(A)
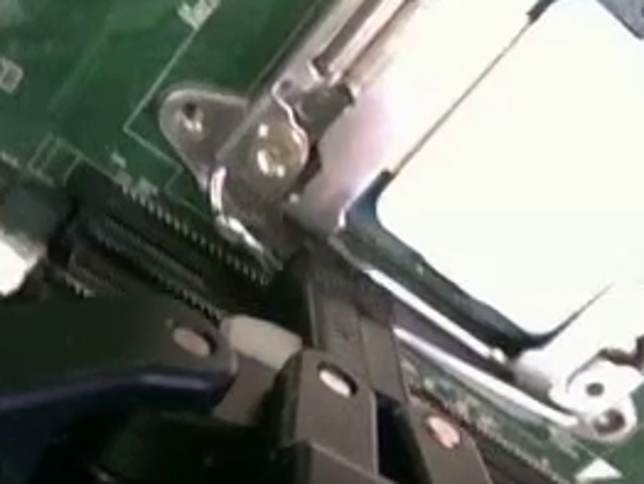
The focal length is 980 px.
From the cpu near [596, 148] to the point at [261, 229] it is 5 centimetres.
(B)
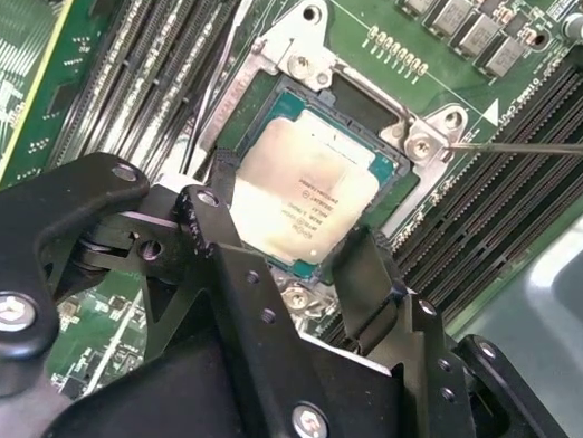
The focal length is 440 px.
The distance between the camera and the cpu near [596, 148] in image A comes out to 15 centimetres.
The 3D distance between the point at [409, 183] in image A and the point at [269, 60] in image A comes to 3 centimetres.
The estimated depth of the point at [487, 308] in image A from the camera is 16 centimetres.
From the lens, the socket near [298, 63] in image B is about 13 centimetres away.
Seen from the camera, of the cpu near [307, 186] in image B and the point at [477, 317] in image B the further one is the point at [477, 317] in image B.
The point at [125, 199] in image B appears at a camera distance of 10 centimetres.
